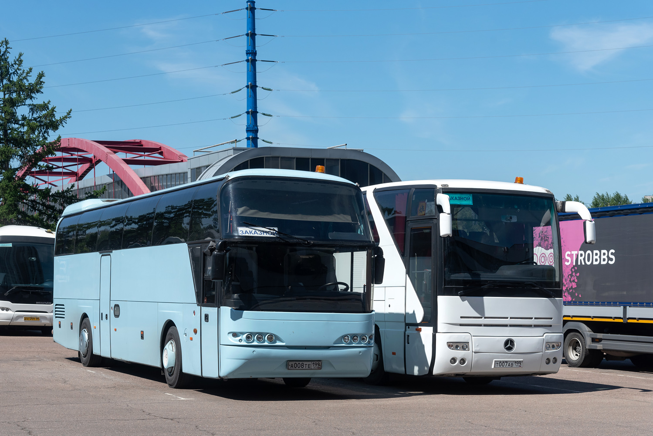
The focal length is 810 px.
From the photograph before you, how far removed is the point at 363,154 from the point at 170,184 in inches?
936

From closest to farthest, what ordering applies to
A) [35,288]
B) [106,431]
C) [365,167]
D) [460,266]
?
[106,431]
[460,266]
[35,288]
[365,167]

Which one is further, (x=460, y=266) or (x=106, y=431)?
(x=460, y=266)

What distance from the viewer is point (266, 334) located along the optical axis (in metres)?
11.2

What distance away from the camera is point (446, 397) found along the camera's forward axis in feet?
40.8

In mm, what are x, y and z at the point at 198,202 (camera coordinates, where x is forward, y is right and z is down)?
(12414, -1968, -234)

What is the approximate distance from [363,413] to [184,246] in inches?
162

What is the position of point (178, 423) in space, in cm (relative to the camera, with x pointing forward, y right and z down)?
(904, -165, 230)

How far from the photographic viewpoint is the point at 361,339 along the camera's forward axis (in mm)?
11750

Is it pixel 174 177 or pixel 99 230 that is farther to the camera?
pixel 174 177

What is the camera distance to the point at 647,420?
990 cm

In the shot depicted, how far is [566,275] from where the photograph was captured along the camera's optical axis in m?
18.5

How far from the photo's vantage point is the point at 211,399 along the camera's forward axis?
1148 cm

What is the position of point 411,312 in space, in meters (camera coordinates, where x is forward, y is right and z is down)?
(13.04, 1.37, 1.53)

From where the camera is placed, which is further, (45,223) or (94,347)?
(45,223)

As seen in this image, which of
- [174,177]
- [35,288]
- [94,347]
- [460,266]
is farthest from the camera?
[174,177]

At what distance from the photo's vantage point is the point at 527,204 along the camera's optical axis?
1315 centimetres

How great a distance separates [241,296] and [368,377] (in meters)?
4.29

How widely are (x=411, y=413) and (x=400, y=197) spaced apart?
4.42 m

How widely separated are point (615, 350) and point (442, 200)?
7063mm

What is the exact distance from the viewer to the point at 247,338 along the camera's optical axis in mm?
11062

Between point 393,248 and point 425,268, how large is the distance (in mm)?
984

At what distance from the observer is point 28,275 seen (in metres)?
26.0
